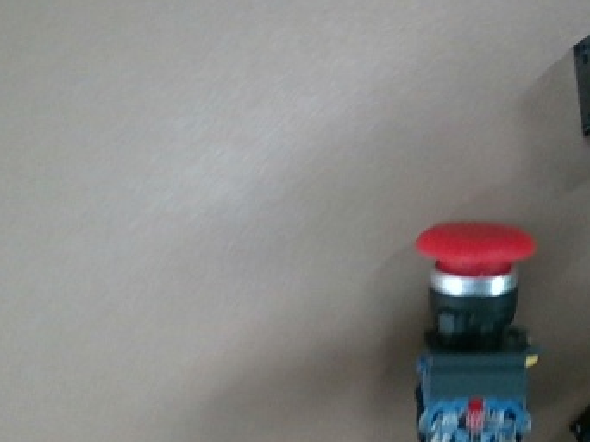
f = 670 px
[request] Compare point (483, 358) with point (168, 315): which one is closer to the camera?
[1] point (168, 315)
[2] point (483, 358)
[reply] [2]
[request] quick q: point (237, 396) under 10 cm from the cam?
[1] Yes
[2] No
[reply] [2]
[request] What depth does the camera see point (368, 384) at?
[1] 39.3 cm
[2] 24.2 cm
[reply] [2]
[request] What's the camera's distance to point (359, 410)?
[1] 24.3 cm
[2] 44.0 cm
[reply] [1]
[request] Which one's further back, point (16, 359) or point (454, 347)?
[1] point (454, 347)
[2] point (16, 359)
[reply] [2]
